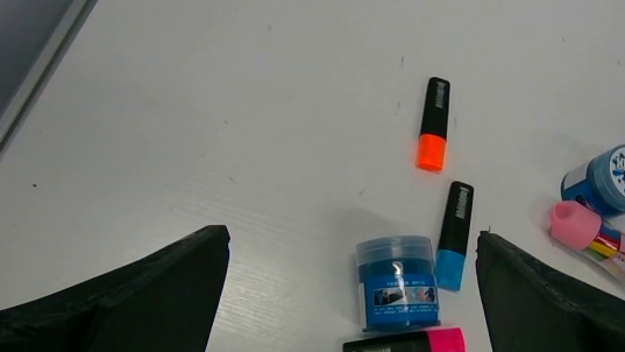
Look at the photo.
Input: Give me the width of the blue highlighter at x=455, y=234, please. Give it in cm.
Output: 2.6 centimeters.
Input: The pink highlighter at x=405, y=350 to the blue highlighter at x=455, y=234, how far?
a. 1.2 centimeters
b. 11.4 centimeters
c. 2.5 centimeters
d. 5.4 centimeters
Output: b
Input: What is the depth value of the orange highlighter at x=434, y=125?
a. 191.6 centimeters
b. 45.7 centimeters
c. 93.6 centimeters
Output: b
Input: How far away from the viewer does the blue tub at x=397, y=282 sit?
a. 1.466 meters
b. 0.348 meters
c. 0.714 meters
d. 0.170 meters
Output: b
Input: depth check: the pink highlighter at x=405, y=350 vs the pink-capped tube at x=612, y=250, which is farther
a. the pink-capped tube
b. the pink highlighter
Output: a
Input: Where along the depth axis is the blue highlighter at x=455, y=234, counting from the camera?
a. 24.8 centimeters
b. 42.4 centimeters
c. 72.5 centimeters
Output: b
